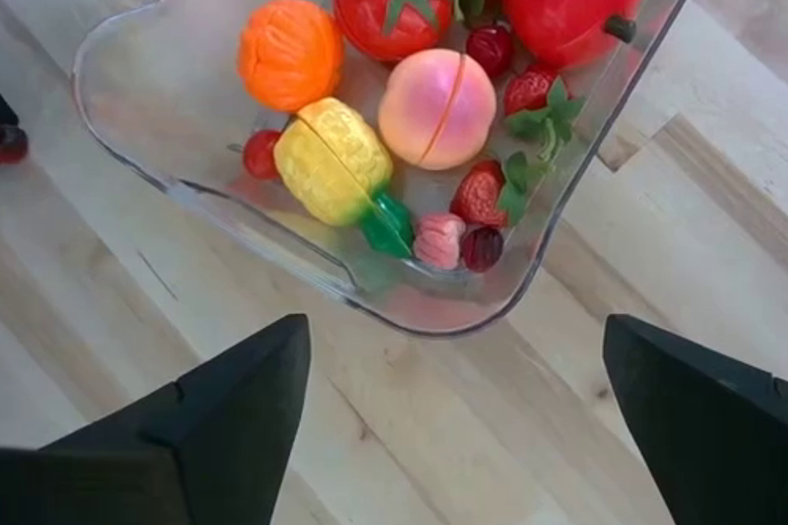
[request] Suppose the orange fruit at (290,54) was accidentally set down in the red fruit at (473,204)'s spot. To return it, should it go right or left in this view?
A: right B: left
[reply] B
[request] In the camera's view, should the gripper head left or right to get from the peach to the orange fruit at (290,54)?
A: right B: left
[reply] B
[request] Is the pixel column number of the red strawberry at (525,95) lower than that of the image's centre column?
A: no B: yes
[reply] A
